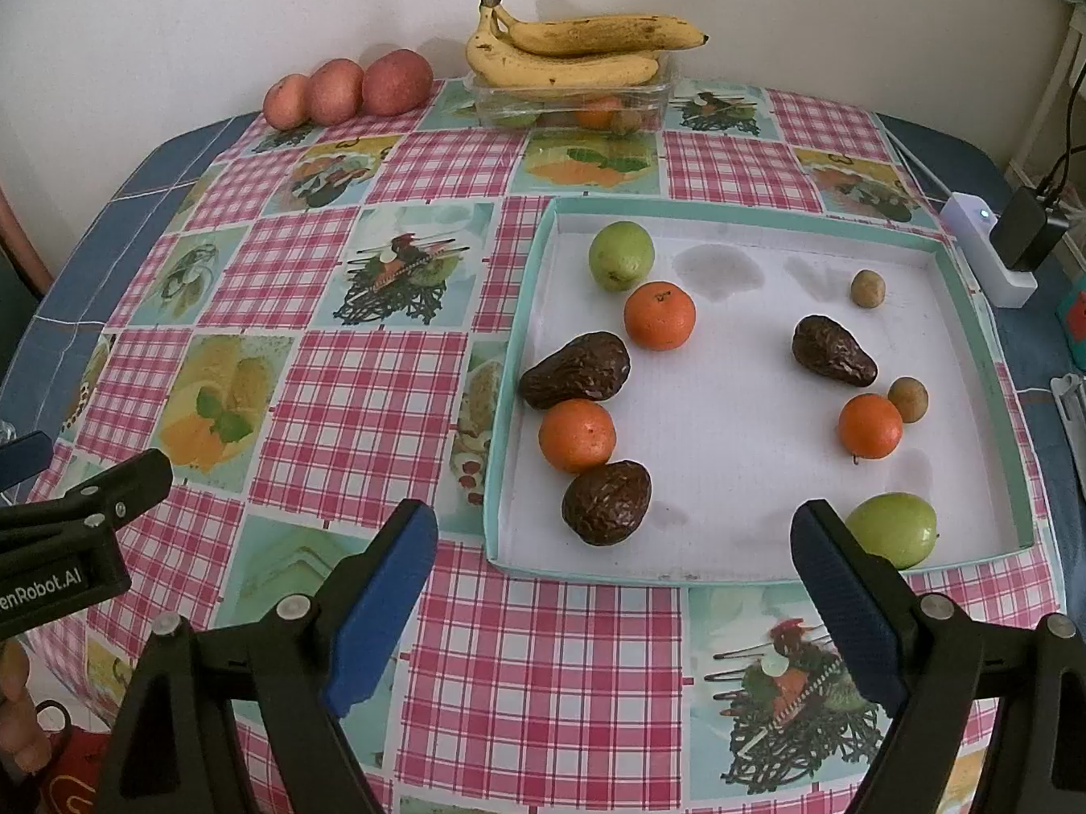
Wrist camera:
For the dark avocado seen at 593,365, the width is 28 millimeters.
The camera depth at the white tray is 252 millimeters.
The distance between the lens and the dark avocado seen at 593,365 is 235 millimeters.
The overall length of the dark avocado seen at 593,365 works out to 55 millimeters.
In this image, the depth of the green fruit seen at 892,524 is roughly 191 millimeters.
The direct distance between the dark avocado seen at 593,365 and the white tray seen at 731,427 works out to 80 millimeters.
